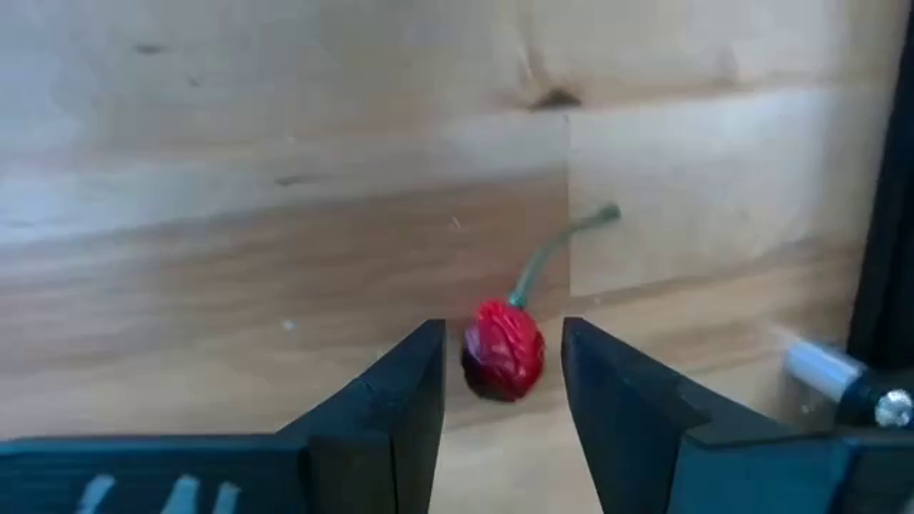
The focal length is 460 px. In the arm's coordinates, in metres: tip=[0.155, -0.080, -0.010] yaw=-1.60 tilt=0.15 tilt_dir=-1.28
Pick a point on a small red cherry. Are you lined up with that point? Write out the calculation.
Small red cherry: at (503, 359)
Going straight down, the gripper lands at: (512, 337)
Gap right in the image ≈ -0.003 m
Gap up in the image ≈ -0.004 m
Image right, in the arm's axes = (cos(yaw), sin(yaw)) = (cos(-1.60), sin(-1.60)) = (-0.029, -1.000)
Image up, in the arm's axes = (-sin(yaw), cos(yaw)) = (1.000, -0.029)
Move = gap right × image right + gap up × image up = -0.003 × (-0.029, -1.000) + (-0.004) × (1.000, -0.029) = (-0.004, 0.003) m
Target = tip + move = (0.155, -0.080) + (-0.004, 0.003) = (0.151, -0.077) m
Distance to move = √((-0.004)² + 0.003²) = 0.005 m
Lined up (within 0.02 m)? 0.005 < 0.02, so yes
